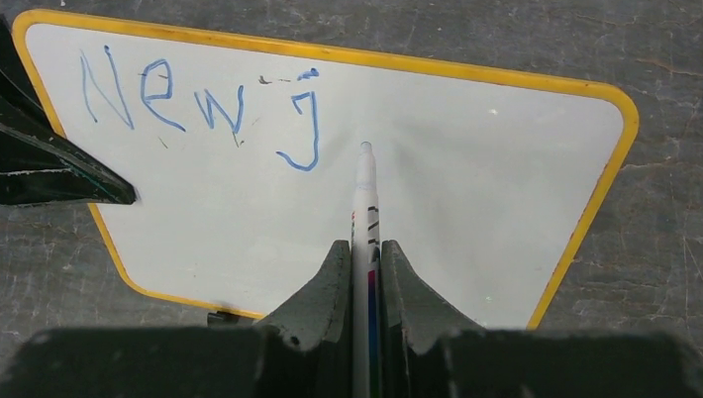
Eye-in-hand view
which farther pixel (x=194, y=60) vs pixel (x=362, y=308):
Pixel (x=194, y=60).
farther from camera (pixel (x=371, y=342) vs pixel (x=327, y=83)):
Pixel (x=327, y=83).
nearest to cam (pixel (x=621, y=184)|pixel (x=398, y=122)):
Pixel (x=398, y=122).
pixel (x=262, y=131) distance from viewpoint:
0.22 m.
